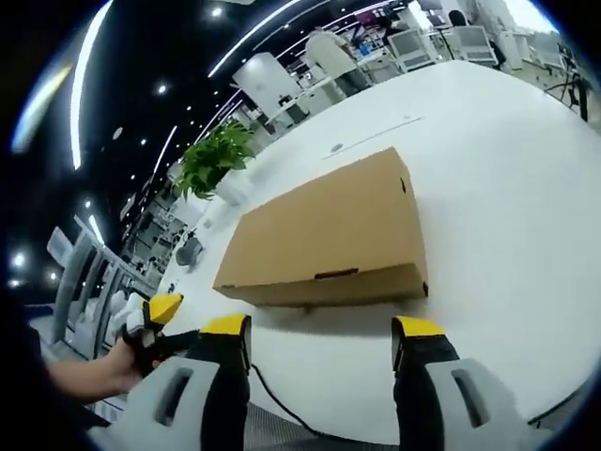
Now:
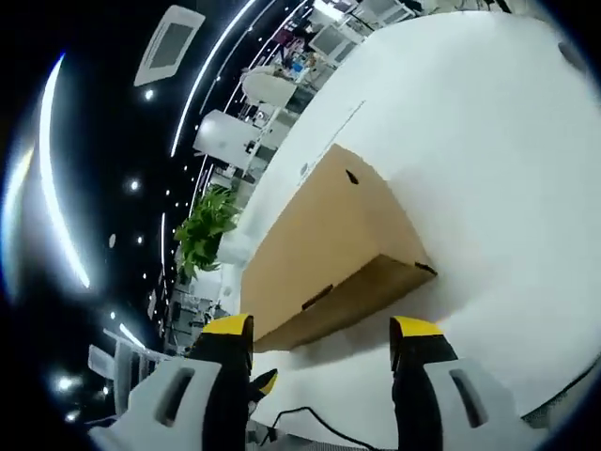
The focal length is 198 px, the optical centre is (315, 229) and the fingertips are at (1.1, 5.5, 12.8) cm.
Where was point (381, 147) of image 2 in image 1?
[422, 166]
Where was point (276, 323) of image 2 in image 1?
[272, 280]
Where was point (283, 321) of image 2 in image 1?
[282, 281]
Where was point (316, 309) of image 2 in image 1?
[325, 283]
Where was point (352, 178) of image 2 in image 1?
[403, 185]
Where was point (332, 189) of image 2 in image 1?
[377, 185]
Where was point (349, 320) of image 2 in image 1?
[329, 303]
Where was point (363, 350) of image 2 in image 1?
[332, 335]
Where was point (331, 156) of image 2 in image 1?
[385, 157]
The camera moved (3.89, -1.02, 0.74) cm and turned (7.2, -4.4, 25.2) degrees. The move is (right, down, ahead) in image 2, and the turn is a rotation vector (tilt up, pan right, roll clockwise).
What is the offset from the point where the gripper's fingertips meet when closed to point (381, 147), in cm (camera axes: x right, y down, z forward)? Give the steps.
In image 1: (422, 166)
Lens distortion: too large to triangulate
Estimated depth ≈ 27.5 cm
Right of the camera ≈ 10.1 cm
Down from the camera ≈ -12.6 cm
From the fingertips = (right, down, depth) - fingertips = (10.1, -12.6, 27.5) - (1.1, 5.5, 12.8) = (9.0, -18.1, 14.7) cm
If I closed now, would that point be between the fingertips? no
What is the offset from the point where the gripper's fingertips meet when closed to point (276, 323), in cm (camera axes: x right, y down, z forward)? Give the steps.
In image 1: (272, 280)
Lens distortion: small
Corrected for the turn = (272, 280) rotated by (-7.2, 4.4, -25.2) degrees = (318, 317)
Parallax in x = 318 - 276 = 42 px
Pixels from centre = 318 - 315 = 3 px
Depth = (focal length * move right - pixels from centre * move ahead) / parallax = (198 * 3.89 - 3 * 0.74) / 42 = (770.22 - 2.22) / 42 = 768 / 42 = 18.3 cm
Right of the camera ≈ -4.0 cm
Down from the camera ≈ 9.6 cm
From the fingertips = (right, down, depth) - fingertips = (-4.0, 9.6, 18.3) - (1.1, 5.5, 12.8) = (-5.1, 4.1, 5.5) cm
If I closed now, would that point be between the fingertips? no
